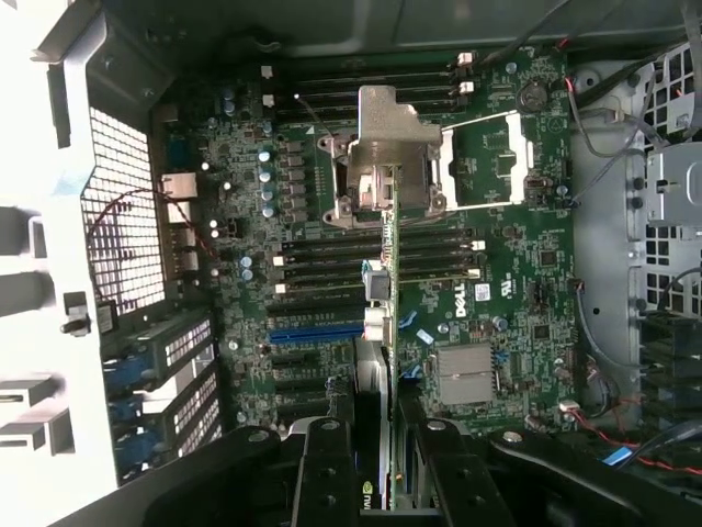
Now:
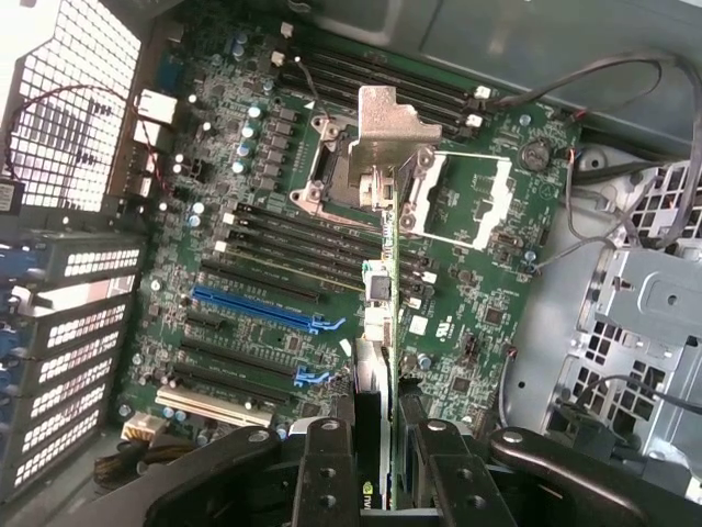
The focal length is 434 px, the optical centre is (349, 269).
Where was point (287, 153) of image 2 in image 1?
[307, 181]
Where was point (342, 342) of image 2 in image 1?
[419, 332]
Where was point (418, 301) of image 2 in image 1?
[477, 270]
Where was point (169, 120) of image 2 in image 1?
[194, 193]
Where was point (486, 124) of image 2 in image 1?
[477, 86]
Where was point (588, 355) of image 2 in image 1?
[649, 260]
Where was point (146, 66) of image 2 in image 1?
[156, 153]
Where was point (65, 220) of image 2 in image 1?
[145, 318]
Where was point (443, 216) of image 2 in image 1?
[469, 185]
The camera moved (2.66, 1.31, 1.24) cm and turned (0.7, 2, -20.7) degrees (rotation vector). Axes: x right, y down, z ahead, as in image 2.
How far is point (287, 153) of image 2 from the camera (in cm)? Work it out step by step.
Same point in image 1: (307, 181)
Lens distortion: small
Corrected for the turn = (307, 181) rotated by (-0.7, -2, 20.7) degrees = (325, 174)
Disparity in x = 325 - 287 = 38 px
Pixels from centre = 325 - 349 = -24 px
Depth = (focal length * move right - pixels from centre * move ahead) / disparity = (434 * 2.66 - (-24) * 1.24) / 38 = (1154.44 - (-29.76)) / 38 = 1184.2 / 38 = 31.2 cm
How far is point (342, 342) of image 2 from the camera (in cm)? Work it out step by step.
Same point in image 1: (419, 332)
Lens distortion: small
Corrected for the turn = (419, 332) rotated by (-0.7, -2, 20.7) degrees = (376, 355)
Disparity in x = 376 - 342 = 34 px
Pixels from centre = 376 - 349 = 27 px
Depth = (focal length * move right - pixels from centre * move ahead) / disparity = (434 * 2.66 - 27 * 1.24) / 34 = (1154.44 - 33.48) / 34 = 1120.96 / 34 = 33.0 cm
